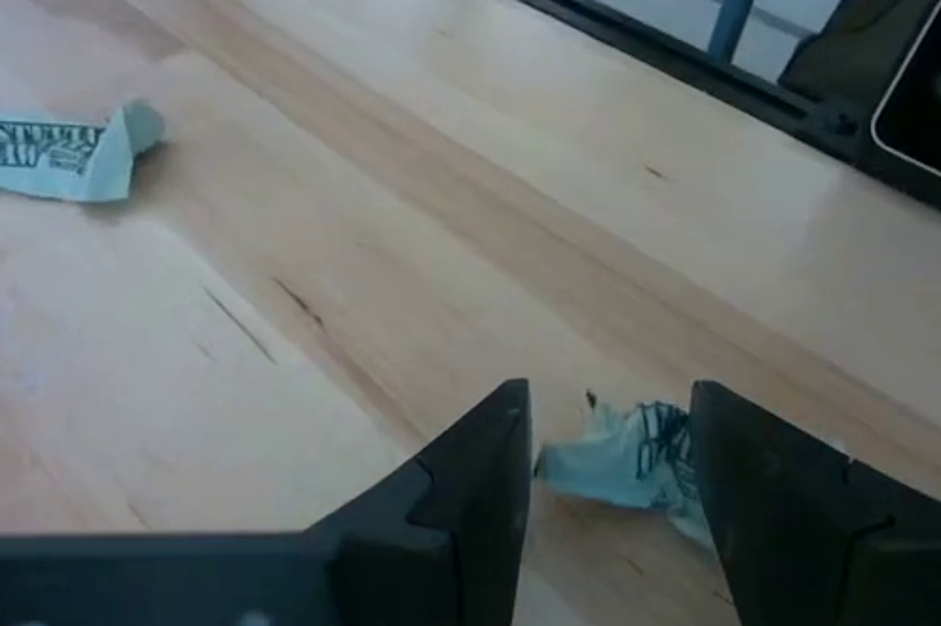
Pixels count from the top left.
Q1. Counting sideways only, which of the crumpled packet located at (619, 461) or the loose packet located at (52, 147) sits farther from the left side of the frame?
A1. the crumpled packet

Q2. If the wrist camera rolled 180 degrees about its lens axis, on which side of the crumpled packet located at (619, 461) would the loose packet located at (52, 147) appear, left or right?
A2. right

Q3. With a depth crop keeping only points farther than some threshold, which of the crumpled packet located at (619, 461) or the loose packet located at (52, 147) could be kept while the other is removed?
A3. the loose packet

Q4. With a depth crop keeping only points farther than some threshold, which of the crumpled packet located at (619, 461) or the loose packet located at (52, 147) could be kept while the other is removed?
A4. the loose packet

